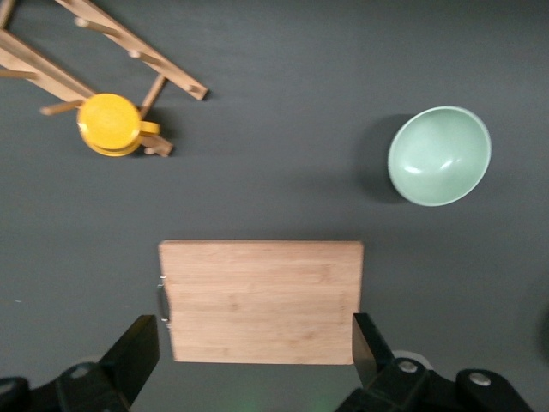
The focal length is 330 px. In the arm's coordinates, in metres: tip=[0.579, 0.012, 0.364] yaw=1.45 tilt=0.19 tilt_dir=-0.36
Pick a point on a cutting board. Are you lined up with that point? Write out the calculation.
Cutting board: pixel (250, 302)
Going straight down, the gripper lands at: (281, 184)
Error right in the picture ≈ -0.054 m
Error up in the picture ≈ -0.203 m
Picture right, in the arm's axes = (cos(yaw), sin(yaw)) = (cos(1.45), sin(1.45)) = (0.121, 0.993)
Picture up, in the arm's axes = (-sin(yaw), cos(yaw)) = (-0.993, 0.121)
Move = error right × picture right + error up × picture up = -0.054 × (0.121, 0.993) + (-0.203) × (-0.993, 0.121) = (0.195, -0.078) m
New position = tip + move = (0.579, 0.012) + (0.195, -0.078) = (0.774, -0.066) m
Length of the move = √(0.195² + (-0.078)²) = 0.210 m
Lined up (within 0.02 m)? 0.210 ≥ 0.02, so no
